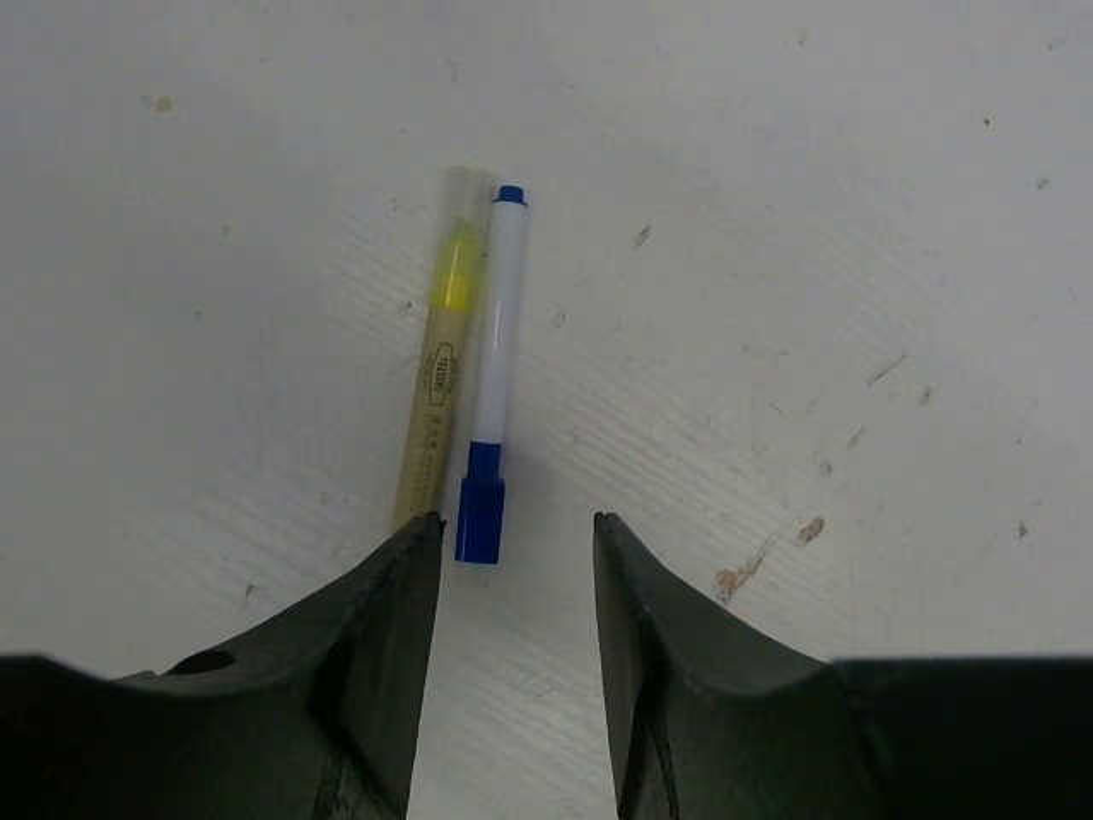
Can you estimate how wide the short blue cap @ x=484, y=486 actually is?
about 0.5 inches
Work out how long the short blue cap @ x=484, y=486 is.
about 1.3 inches
If you measured straight from the pen barrel @ x=509, y=214 to the short blue cap @ x=484, y=486 with a ruler, what would you get?
about 3.0 inches
